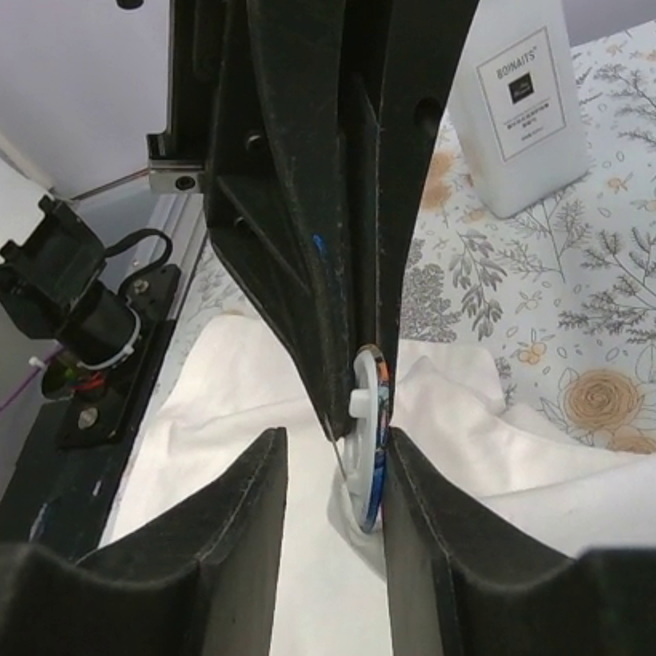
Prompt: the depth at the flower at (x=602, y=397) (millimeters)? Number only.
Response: 342

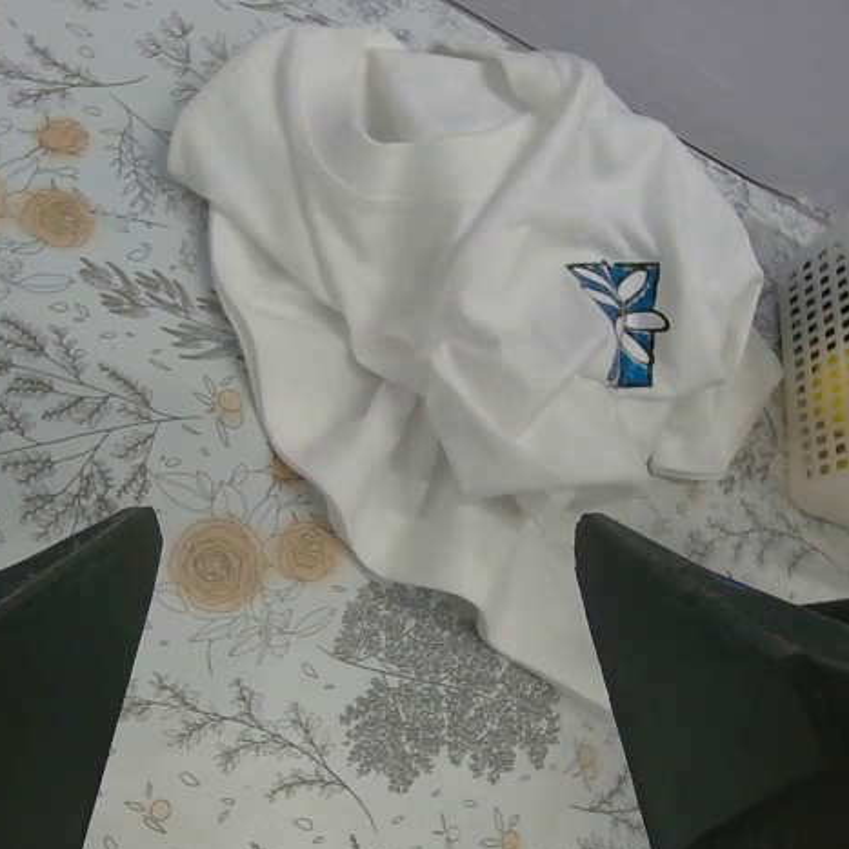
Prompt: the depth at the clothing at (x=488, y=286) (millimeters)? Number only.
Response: 308

